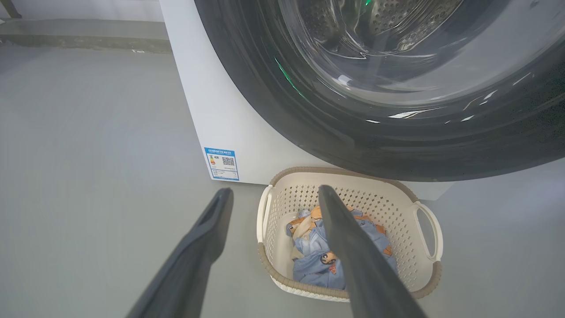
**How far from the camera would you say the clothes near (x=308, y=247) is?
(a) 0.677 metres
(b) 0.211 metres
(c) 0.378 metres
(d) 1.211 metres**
(c) 0.378 metres

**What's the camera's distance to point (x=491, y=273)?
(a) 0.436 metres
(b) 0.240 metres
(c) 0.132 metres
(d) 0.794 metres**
(a) 0.436 metres

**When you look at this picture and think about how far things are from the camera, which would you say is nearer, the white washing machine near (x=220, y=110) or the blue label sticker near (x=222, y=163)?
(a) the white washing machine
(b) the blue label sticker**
(a) the white washing machine

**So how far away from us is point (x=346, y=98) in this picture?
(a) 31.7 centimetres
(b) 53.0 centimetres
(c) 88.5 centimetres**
(a) 31.7 centimetres

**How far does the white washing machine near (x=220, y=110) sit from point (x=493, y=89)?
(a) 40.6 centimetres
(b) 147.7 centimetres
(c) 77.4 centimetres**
(a) 40.6 centimetres

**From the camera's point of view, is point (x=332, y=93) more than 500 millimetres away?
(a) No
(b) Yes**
(a) No

